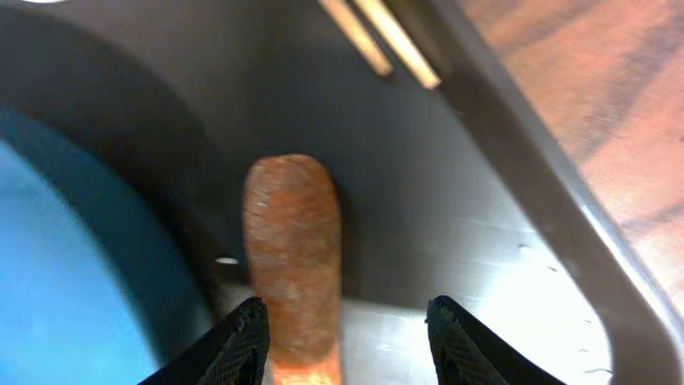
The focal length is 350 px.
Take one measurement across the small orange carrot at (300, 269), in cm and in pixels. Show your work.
Actual span ≈ 2.7 cm
Edges: (249, 269), (341, 269)
Span in pixels = 341 − 249 = 92 px
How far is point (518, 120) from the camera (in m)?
0.09
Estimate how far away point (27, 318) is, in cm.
14.5
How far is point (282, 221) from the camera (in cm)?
9.1
